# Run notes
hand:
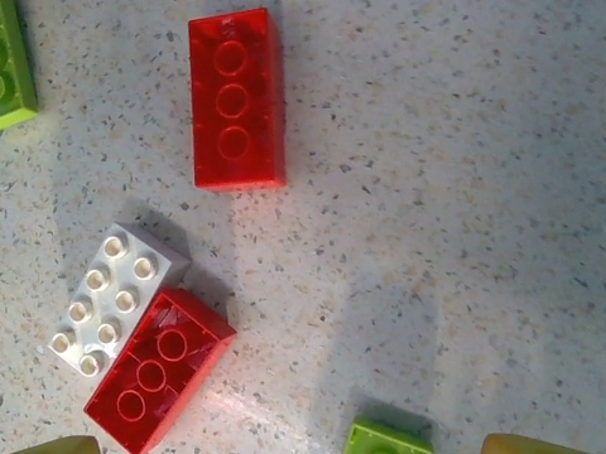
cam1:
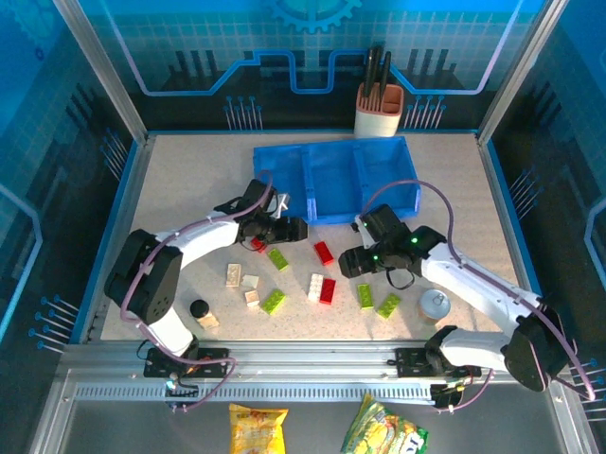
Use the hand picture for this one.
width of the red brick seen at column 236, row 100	4 cm
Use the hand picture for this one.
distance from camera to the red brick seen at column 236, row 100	19 cm
